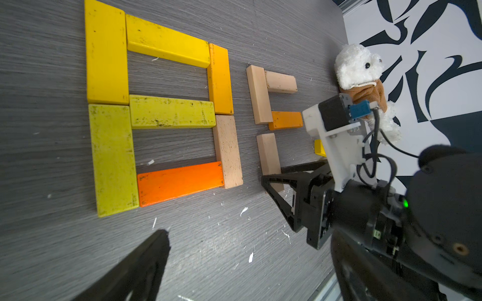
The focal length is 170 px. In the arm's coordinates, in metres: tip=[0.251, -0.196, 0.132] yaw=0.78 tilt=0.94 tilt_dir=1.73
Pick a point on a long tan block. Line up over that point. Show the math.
Long tan block: pixel (258, 93)
Spot straight below the gripper: (178, 216)
Offset right in the picture ≈ 0.105 m
Offset up in the picture ≈ 0.167 m
Picture right, in the arm's axes = (cos(yaw), sin(yaw)) = (cos(0.78), sin(0.78)) = (0.711, 0.703)
Picture up, in the arm's axes = (-sin(yaw), cos(yaw)) = (-0.703, 0.711)
Move = offset right * picture right + offset up * picture up = 0.105 * (0.711, 0.703) + 0.167 * (-0.703, 0.711) = (-0.043, 0.193) m
Goal = tip + move = (0.251, -0.196) + (-0.043, 0.193) = (0.208, -0.003) m
Length of the move = sqrt((-0.043)^2 + 0.193^2) = 0.198 m
Lined up before moving (within 0.02 m)? 0.198 >= 0.02, so no
